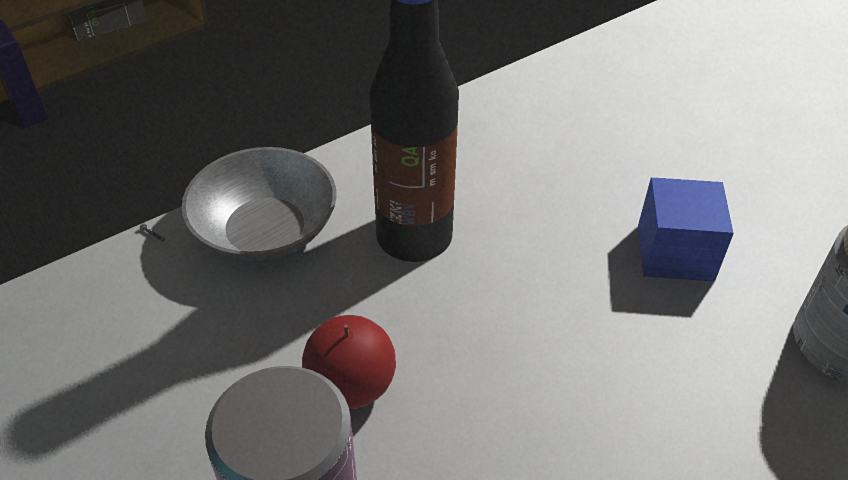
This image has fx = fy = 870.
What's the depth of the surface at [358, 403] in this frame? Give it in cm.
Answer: 55.0 cm.
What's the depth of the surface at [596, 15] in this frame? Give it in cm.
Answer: 215.2 cm.
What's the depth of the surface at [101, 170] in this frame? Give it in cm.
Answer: 175.6 cm.
